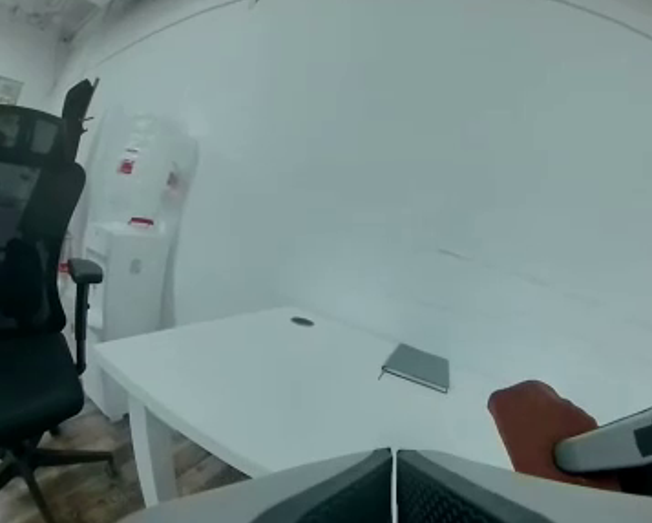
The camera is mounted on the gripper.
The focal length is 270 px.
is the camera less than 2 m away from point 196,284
Yes
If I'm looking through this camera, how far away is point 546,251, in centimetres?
That's 64.8 cm.
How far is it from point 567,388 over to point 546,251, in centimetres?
About 43.2 cm, straight-line.
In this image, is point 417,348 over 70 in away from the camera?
No
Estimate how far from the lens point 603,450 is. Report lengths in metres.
It's roughly 0.091 m from the lens.
